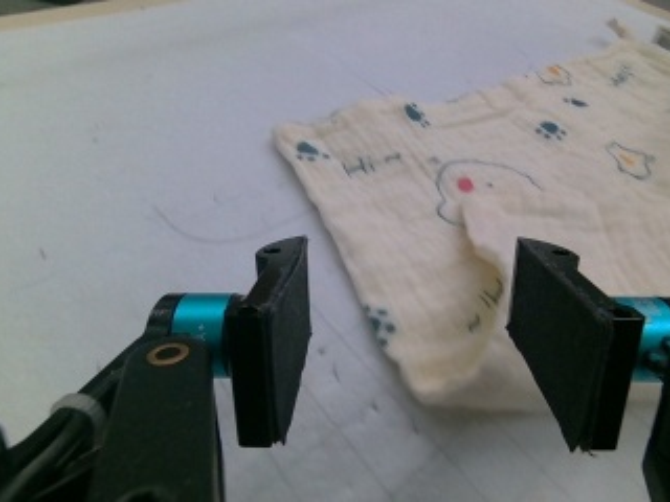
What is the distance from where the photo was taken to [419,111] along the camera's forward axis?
10.11 inches

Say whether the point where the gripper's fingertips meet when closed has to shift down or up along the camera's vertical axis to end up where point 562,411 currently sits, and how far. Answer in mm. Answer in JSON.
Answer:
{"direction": "down", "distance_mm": 21}

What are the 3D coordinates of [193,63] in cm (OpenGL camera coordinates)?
(-8.4, 11.2, -27.7)

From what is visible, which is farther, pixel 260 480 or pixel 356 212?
pixel 356 212

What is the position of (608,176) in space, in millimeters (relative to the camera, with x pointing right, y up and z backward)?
(143, 39, -227)

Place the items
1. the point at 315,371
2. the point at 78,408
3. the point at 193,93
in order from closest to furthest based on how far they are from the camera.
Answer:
the point at 78,408
the point at 315,371
the point at 193,93

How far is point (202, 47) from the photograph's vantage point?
29.1cm

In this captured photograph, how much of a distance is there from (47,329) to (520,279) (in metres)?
0.148

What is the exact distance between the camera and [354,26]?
33.1 centimetres

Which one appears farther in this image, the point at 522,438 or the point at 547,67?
the point at 547,67

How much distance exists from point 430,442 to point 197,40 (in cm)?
27.7

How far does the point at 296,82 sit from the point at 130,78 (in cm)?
9.2

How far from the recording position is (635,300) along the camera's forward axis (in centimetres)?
7.5

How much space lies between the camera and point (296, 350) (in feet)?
0.295

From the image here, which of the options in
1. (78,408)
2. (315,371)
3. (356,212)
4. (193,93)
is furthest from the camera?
(193,93)

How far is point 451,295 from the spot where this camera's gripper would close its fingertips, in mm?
63

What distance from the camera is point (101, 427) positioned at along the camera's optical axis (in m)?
0.065

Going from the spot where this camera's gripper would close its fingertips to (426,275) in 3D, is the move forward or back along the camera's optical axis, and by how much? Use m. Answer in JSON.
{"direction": "forward", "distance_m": 0.064}

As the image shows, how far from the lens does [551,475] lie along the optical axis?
130mm

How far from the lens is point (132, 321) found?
158mm

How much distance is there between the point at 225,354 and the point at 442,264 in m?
0.121

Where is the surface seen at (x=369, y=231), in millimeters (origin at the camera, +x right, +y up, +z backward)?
(15, 8, -193)

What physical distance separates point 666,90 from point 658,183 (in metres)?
0.122

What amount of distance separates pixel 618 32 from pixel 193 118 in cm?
35.9

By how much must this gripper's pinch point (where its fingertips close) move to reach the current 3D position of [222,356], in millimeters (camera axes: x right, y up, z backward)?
(-36, -10, 36)

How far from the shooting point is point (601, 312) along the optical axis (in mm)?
69
